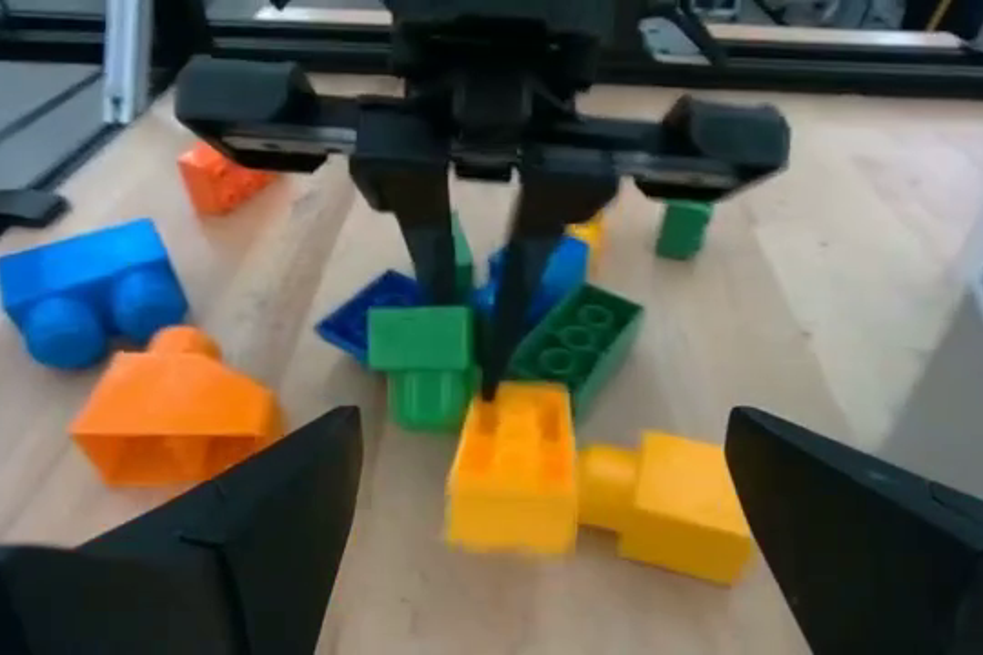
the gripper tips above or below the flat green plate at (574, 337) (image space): Below.
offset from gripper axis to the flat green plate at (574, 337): Right: 2.3 cm and down: 3.1 cm.
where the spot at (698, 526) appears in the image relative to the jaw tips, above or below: Below.
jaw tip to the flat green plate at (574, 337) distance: 13.4 cm.
